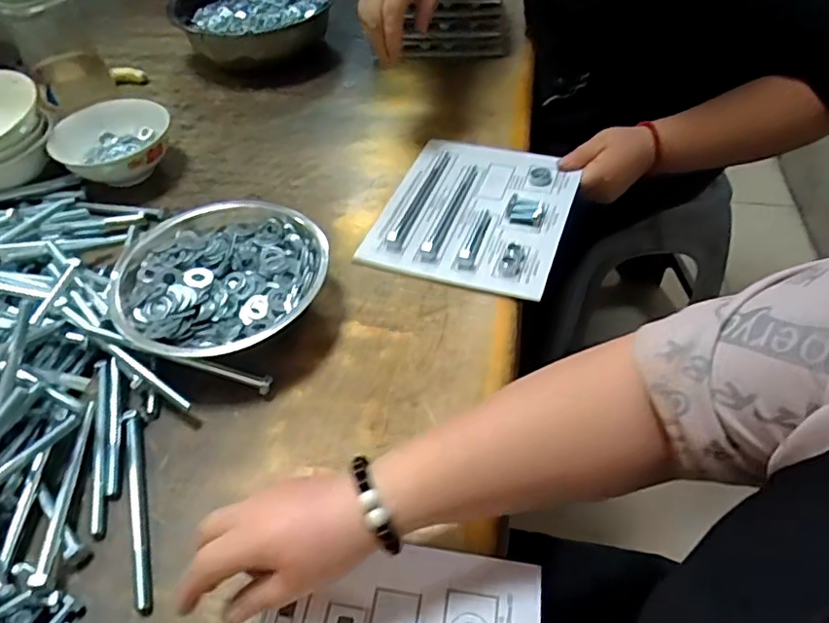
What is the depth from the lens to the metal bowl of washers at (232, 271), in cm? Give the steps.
Edge pixels: (107, 307), (329, 252)
True size across the view ~ 20.6 cm
Size in the image = sqrt((329 - 107)**2 + (307 - 252)**2) = 229 px
Focal length ~ 600 px
Distance from the camera = focal length * true size / size in the image = 600 * 20.6 / 229 = 54.0 cm
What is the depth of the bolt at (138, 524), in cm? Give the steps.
Edge pixels: (132, 409), (145, 615)
True size across the view ~ 15.0 cm
Size in the image = sqrt((145 - 132)**2 + (615 - 409)**2) = 206 px
Distance from the camera = focal length * true size / size in the image = 600 * 15.0 / 206 = 43.7 cm
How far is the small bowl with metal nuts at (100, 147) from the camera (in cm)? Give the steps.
Edge pixels: (46, 143), (166, 142)
True size across the view ~ 13.9 cm
Size in the image = sqrt((166 - 46)**2 + (143 - 142)**2) = 120 px
Distance from the camera = focal length * true size / size in the image = 600 * 13.9 / 120 = 69.5 cm
